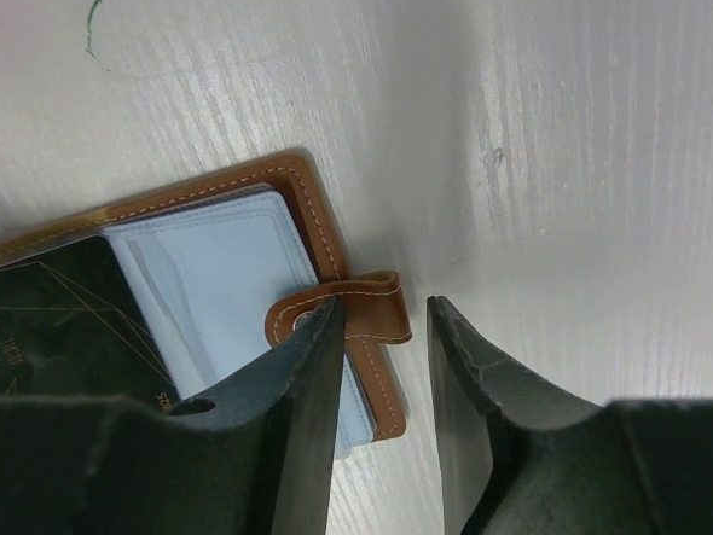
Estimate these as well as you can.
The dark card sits 4.0 inches from the gripper's fingertips.
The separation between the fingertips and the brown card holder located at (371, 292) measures 0.2 inches.
